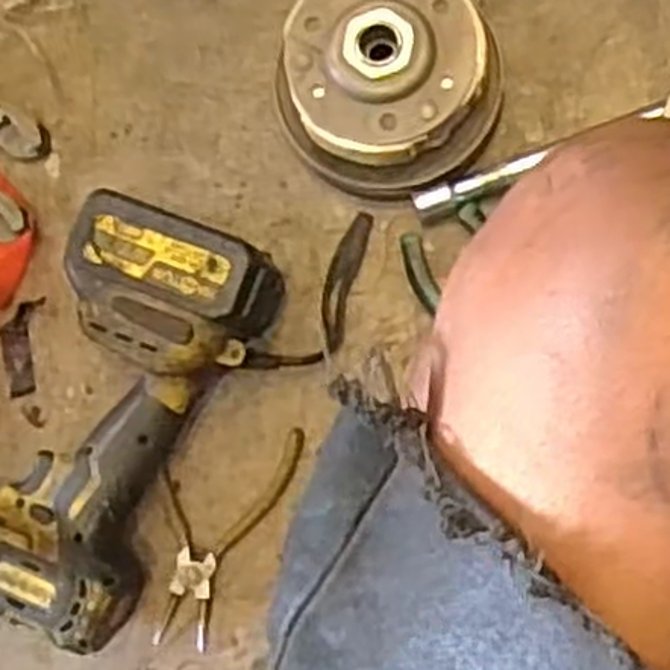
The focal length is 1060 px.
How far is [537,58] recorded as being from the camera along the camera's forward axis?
69.4 centimetres

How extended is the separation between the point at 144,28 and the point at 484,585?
58.2cm

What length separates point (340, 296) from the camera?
0.69m

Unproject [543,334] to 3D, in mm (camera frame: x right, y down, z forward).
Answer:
(51, 0, 258)

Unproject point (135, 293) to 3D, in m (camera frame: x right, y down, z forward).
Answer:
(-0.116, -0.024, 0.629)

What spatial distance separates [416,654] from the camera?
0.28m

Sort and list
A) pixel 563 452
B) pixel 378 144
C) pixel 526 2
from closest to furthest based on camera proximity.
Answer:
1. pixel 563 452
2. pixel 378 144
3. pixel 526 2

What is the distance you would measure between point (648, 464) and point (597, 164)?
0.08m

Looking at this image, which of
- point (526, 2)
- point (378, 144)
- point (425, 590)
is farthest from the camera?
point (526, 2)

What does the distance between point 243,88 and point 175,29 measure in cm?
6.8

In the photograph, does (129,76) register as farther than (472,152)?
Yes

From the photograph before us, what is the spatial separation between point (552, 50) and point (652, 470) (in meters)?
0.51

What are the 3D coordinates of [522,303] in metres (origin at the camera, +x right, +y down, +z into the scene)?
(0.048, -0.008, 0.267)

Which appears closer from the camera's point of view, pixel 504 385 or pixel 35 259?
pixel 504 385

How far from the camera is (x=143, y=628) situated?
66.9cm

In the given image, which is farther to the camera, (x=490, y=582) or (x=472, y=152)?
(x=472, y=152)

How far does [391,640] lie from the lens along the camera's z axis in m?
0.29

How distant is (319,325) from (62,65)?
25.7 cm

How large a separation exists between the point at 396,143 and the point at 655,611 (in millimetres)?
421

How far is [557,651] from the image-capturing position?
0.25m

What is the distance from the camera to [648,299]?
242mm

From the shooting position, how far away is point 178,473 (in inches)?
26.94

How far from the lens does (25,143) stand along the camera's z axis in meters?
0.72
